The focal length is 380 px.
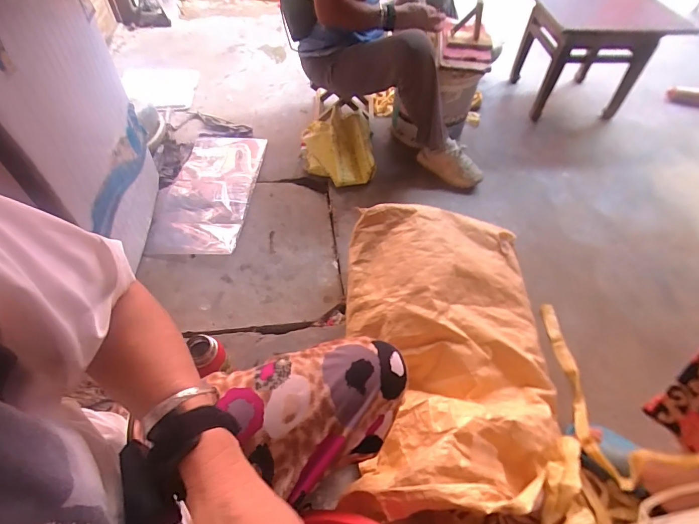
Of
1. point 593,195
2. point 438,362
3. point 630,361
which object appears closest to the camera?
point 438,362

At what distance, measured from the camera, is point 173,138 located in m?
1.43

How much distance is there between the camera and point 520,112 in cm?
142.4

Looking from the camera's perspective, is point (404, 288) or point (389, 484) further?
point (404, 288)

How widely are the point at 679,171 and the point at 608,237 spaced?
410 mm

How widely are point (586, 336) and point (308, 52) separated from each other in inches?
42.62

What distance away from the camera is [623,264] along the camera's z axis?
1.06m

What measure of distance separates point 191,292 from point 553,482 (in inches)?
34.40

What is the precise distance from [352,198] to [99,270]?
3.243 feet

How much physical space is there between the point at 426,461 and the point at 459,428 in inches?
3.08

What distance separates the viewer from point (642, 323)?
947 mm

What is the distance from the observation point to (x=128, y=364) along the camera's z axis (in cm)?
29.4

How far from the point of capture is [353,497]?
0.56 metres

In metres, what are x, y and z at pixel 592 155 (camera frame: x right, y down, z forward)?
(0.810, -0.355, 1.270)

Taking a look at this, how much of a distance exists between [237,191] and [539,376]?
3.342 feet

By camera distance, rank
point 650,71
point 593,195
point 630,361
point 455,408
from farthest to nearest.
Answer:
point 650,71
point 593,195
point 630,361
point 455,408

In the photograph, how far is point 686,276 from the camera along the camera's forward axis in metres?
1.03

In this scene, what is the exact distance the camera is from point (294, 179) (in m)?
1.31

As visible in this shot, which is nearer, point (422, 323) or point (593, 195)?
point (422, 323)

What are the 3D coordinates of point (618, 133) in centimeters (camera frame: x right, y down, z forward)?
(94.2, -45.0, 133.4)

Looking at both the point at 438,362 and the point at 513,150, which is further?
the point at 513,150

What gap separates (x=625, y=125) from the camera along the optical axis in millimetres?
1362

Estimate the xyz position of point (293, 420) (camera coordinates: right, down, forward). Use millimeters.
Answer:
(-59, 168, 404)
